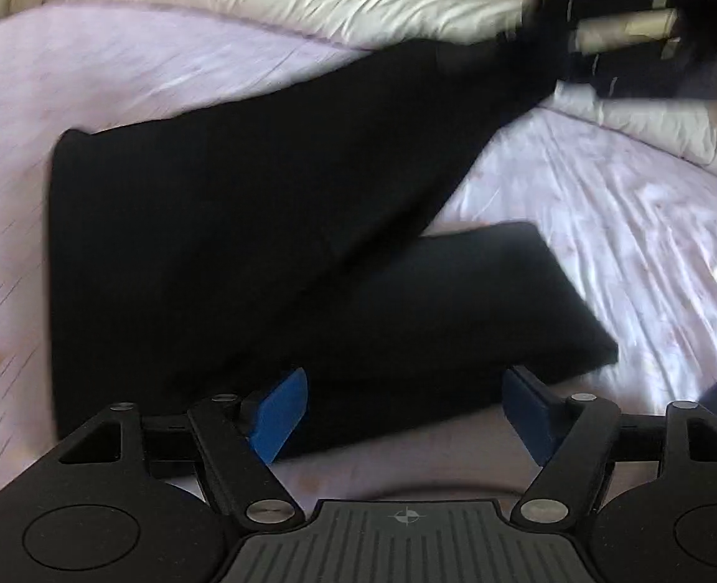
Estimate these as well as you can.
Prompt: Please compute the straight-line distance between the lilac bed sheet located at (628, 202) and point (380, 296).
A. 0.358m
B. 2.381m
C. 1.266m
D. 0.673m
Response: A.

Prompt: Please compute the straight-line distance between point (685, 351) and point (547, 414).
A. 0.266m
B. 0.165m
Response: A.

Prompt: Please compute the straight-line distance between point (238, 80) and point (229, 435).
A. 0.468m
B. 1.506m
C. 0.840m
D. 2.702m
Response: A.

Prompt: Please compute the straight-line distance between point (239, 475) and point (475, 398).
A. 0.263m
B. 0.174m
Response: B.

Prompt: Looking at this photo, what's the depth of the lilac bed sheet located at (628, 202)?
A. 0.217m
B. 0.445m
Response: B.

